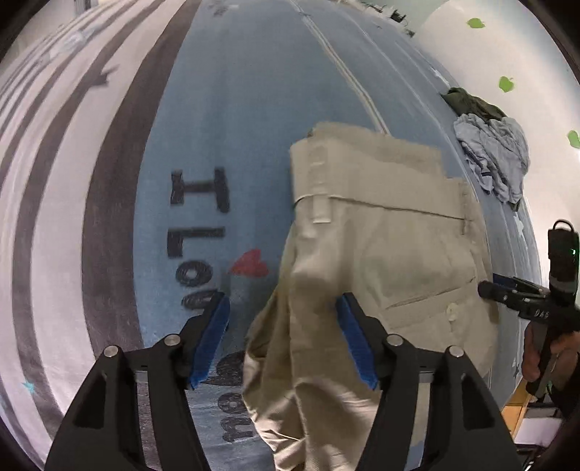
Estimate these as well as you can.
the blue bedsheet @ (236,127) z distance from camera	153 mm
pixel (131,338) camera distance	97 mm
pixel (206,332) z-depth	79 mm
